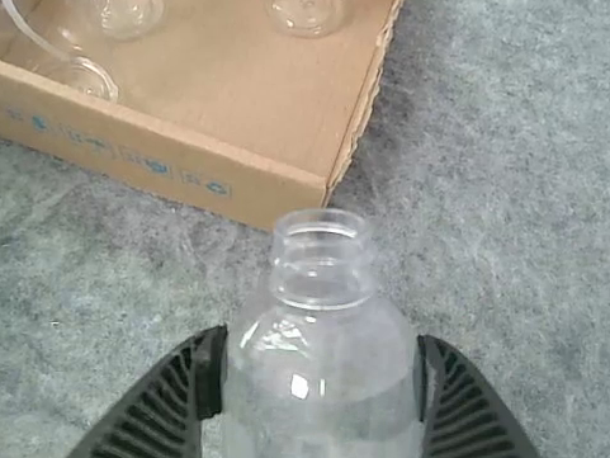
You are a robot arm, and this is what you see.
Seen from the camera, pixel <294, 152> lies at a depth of 0.285 metres.
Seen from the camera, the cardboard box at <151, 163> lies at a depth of 0.228 metres.
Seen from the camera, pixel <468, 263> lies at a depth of 0.267 metres.
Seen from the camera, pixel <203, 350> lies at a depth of 0.126 metres.
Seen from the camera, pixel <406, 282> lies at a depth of 0.259 metres.
